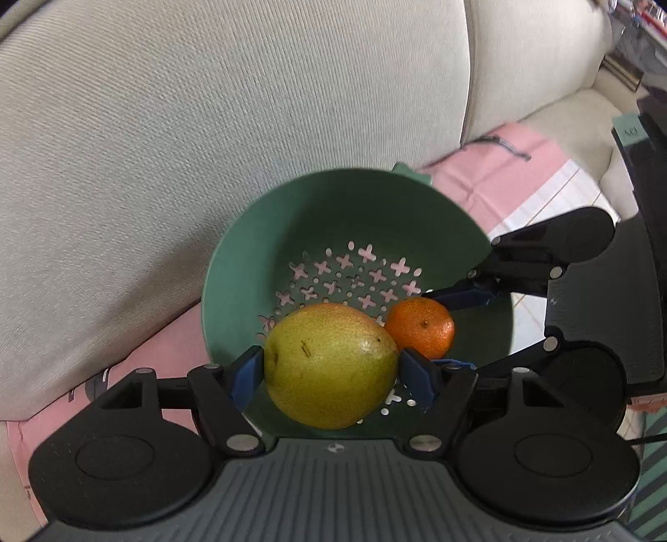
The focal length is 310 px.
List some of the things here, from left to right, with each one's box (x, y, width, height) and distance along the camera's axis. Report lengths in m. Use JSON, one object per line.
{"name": "green plastic colander", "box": [202, 166, 310, 274], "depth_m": 0.260}
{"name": "pink cloth", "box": [420, 123, 148, 110], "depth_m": 0.314}

